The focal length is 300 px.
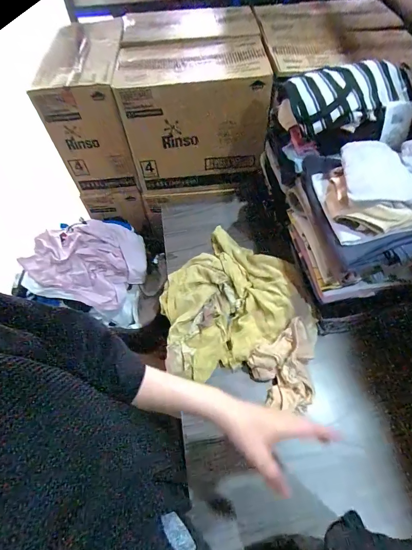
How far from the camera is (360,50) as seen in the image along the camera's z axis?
0.778 meters

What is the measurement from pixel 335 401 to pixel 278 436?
0.371 meters

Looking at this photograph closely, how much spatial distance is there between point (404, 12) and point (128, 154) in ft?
3.099

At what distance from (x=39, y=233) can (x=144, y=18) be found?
2.459 ft

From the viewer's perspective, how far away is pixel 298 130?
1.987 feet

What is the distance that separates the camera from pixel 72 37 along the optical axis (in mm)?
850

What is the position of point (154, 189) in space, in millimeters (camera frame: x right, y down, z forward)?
(-169, -282, 1004)

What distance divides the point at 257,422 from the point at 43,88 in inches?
32.86

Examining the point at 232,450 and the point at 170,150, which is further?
the point at 170,150

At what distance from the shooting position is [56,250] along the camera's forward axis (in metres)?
0.974

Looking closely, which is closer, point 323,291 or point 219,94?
point 323,291

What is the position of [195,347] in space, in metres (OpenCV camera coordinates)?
(-0.022, 0.154, 0.647)

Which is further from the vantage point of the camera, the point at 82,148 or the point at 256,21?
the point at 256,21

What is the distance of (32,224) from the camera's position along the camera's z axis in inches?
40.41

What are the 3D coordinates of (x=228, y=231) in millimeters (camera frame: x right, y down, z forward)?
(63, -122, 840)

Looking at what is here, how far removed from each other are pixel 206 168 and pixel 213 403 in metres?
0.731

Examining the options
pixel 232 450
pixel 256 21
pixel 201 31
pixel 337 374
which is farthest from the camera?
pixel 256 21

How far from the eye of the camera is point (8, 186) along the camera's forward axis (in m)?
0.944

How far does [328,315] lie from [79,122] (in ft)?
2.597

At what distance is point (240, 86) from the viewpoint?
754mm

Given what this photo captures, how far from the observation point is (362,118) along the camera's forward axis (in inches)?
21.95

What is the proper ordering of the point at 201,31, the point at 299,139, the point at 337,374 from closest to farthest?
the point at 299,139, the point at 337,374, the point at 201,31

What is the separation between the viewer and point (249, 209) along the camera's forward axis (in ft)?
2.726
